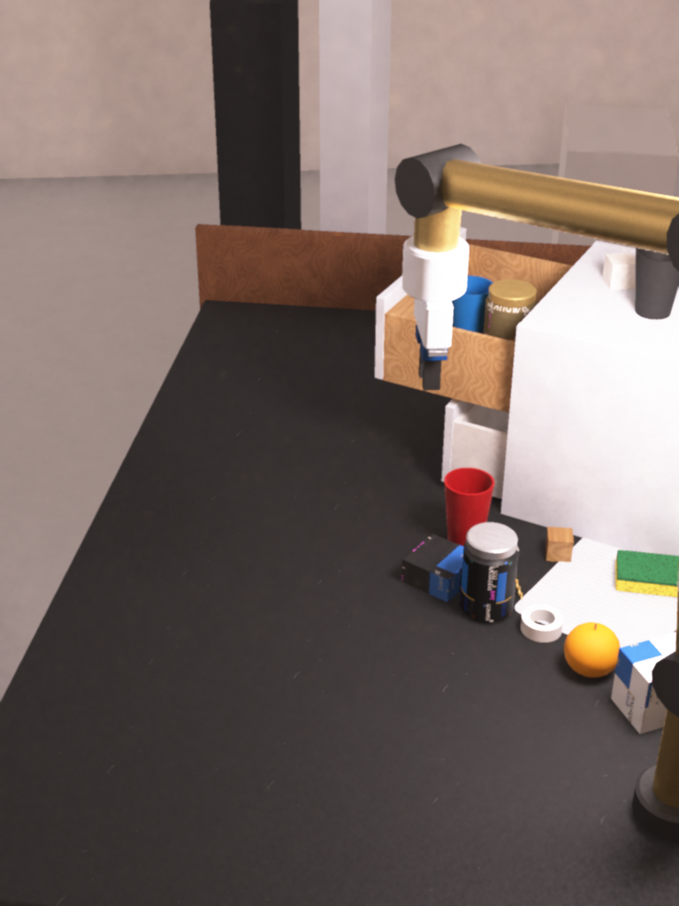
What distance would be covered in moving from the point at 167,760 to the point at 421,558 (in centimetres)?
44.0

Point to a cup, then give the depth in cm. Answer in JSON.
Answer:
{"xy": [654, 285], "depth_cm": 167.0}

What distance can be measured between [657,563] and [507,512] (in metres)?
0.23

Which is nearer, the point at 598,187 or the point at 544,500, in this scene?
the point at 598,187

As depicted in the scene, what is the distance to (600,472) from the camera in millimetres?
1730

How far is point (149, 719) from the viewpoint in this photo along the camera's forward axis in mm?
1493

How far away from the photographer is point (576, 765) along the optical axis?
1435mm

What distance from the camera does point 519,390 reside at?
5.676 ft

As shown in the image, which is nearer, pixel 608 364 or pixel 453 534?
pixel 608 364

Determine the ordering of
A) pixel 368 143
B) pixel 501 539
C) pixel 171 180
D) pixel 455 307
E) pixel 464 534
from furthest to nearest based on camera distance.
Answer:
pixel 171 180 > pixel 368 143 > pixel 455 307 > pixel 464 534 > pixel 501 539

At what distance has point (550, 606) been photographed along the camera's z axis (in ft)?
5.37

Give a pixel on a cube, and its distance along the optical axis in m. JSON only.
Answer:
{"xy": [559, 544], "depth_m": 1.733}

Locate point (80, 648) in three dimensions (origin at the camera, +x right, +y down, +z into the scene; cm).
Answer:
(-32.0, 24.1, 159.8)

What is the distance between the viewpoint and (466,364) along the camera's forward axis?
1774 mm

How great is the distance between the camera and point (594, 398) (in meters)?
1.68

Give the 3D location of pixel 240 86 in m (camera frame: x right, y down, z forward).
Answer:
(-0.230, -0.848, 2.998)

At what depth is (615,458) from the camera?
170.9 centimetres

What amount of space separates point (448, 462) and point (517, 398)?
0.17 m

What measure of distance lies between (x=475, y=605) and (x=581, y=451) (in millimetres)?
267
